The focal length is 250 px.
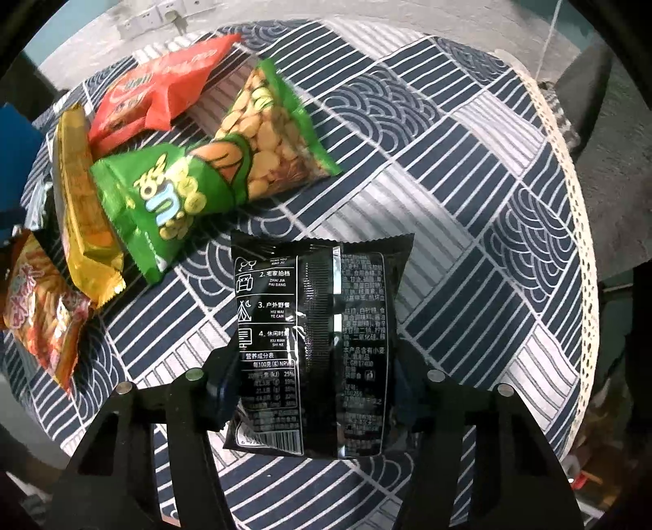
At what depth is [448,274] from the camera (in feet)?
0.430

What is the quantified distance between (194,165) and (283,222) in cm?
6.1

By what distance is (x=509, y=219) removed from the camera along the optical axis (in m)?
0.131

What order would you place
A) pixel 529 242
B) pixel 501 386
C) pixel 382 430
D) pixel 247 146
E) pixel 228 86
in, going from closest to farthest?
pixel 501 386 → pixel 382 430 → pixel 247 146 → pixel 529 242 → pixel 228 86

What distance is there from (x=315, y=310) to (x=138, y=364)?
120 mm

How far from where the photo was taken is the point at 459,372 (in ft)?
0.387

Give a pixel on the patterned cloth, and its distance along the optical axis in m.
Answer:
(468,171), 0.141 m

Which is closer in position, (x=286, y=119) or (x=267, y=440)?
(x=267, y=440)

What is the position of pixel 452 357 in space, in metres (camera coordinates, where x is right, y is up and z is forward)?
(0.078, -0.053, 0.120)

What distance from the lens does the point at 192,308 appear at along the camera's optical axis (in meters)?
0.130

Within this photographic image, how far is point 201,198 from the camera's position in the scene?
0.103 meters

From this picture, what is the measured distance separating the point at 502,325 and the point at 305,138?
0.163 metres

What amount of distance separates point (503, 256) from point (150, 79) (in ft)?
0.943

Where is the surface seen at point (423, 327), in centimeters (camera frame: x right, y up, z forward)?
(5.9, -3.4, 12.6)

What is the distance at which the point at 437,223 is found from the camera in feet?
0.450

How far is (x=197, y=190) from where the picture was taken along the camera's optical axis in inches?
3.95

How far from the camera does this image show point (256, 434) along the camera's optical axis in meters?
0.083

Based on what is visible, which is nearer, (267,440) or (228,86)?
(267,440)
